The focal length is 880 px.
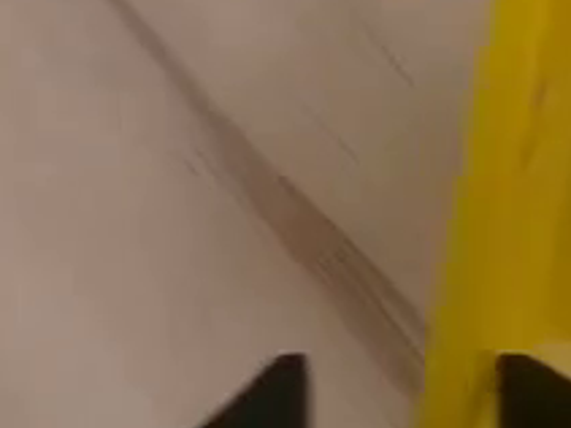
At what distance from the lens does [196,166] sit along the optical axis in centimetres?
14.5

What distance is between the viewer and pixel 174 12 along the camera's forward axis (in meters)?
0.14

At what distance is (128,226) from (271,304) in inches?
1.09

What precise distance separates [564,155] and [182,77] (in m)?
0.06

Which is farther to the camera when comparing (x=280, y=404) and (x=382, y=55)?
(x=382, y=55)

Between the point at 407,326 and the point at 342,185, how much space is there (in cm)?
2.6

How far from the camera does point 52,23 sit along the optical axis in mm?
145

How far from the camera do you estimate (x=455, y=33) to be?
0.432 feet

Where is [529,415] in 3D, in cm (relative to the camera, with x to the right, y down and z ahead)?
(2.6, 2.1, 9.1)

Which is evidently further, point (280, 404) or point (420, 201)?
point (420, 201)

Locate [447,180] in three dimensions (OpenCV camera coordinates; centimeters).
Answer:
(2.6, -0.5, 13.7)

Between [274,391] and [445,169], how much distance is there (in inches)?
2.28

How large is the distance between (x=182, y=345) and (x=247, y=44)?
0.05 meters

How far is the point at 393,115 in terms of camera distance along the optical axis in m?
0.14

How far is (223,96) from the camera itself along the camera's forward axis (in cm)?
14.2

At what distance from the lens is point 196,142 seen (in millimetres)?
144

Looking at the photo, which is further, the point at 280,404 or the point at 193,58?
the point at 193,58

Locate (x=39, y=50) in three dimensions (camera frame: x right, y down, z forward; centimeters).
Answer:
(-4.0, -2.7, 14.7)

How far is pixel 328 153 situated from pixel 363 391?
0.04 meters

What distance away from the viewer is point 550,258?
0.13 meters

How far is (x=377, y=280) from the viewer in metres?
0.14
